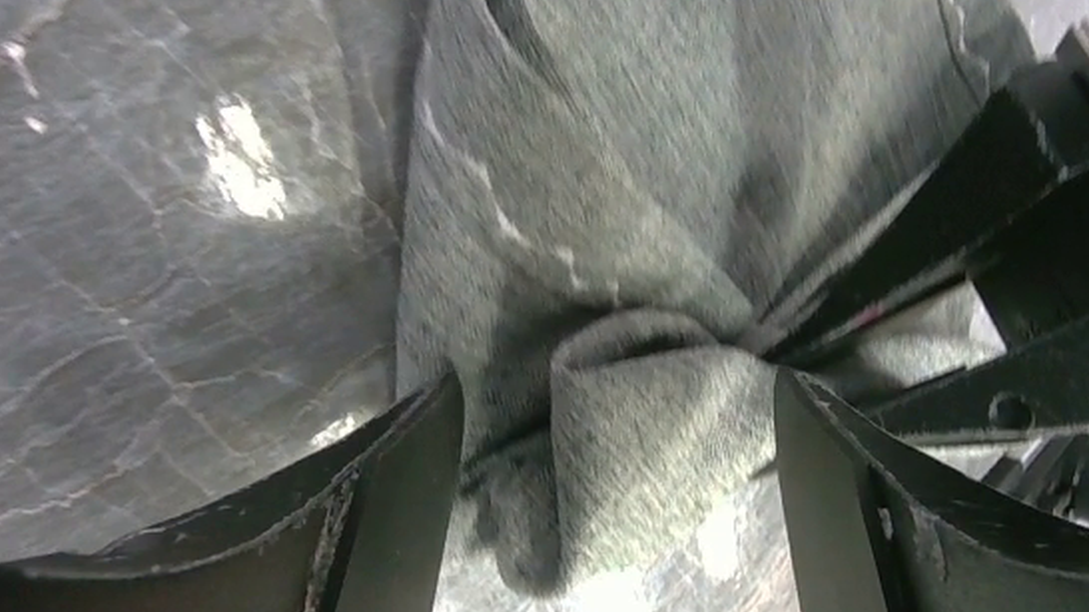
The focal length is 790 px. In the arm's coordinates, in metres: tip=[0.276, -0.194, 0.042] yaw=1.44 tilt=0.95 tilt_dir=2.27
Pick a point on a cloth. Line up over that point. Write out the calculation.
Cloth: pixel (715, 32)
Where the gripper would land: (584, 382)
Offset right in the picture ≈ 0.065 m
Offset up in the picture ≈ 0.072 m
Picture right, in the arm's axes = (cos(yaw), sin(yaw)) = (cos(1.44), sin(1.44)) = (0.130, 0.991)
Picture up, in the arm's axes = (-sin(yaw), cos(yaw)) = (-0.991, 0.130)
Move = offset right × picture right + offset up × picture up = 0.065 × (0.130, 0.991) + 0.072 × (-0.991, 0.130) = (-0.063, 0.074) m
Goal = tip + move = (0.276, -0.194) + (-0.063, 0.074) = (0.213, -0.120) m
Distance to move = √((-0.063)² + 0.074²) = 0.097 m
Lined up to begin with (within 0.02 m)? 0.097 ≥ 0.02, so no
